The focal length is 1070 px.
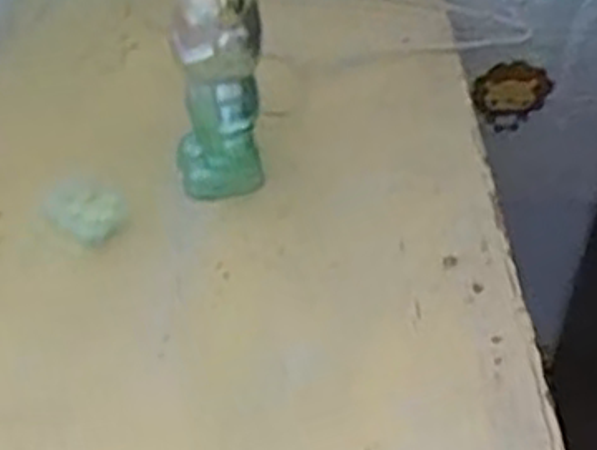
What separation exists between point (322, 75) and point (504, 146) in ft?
1.110

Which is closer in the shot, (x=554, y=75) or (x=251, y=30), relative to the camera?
(x=251, y=30)

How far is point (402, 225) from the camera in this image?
0.757 m

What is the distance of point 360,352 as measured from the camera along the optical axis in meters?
0.670

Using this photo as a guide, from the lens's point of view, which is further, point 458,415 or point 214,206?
point 214,206

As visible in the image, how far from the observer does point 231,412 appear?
2.059ft

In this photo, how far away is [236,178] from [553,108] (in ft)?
1.613

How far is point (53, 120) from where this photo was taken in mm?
872

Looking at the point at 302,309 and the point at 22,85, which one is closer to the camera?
the point at 302,309

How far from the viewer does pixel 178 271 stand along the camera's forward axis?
70.6 cm

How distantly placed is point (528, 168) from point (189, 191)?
0.534 meters

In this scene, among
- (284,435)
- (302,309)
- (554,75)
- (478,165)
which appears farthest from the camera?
(554,75)

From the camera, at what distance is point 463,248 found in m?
0.738

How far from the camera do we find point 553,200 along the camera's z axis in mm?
1206

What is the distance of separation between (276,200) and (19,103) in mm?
244

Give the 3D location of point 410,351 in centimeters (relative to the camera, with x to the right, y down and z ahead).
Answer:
(7.1, 8.0, 67.4)

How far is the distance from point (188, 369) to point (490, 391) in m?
0.185

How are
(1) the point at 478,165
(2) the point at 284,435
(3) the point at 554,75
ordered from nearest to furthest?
(2) the point at 284,435
(1) the point at 478,165
(3) the point at 554,75

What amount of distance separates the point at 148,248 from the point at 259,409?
0.148m

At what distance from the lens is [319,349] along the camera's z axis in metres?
0.670

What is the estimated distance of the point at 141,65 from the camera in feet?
3.037

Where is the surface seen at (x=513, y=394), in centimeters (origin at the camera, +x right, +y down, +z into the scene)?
(13.0, 10.2, 64.6)

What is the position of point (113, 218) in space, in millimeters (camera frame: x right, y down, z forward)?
(-126, -5, 726)
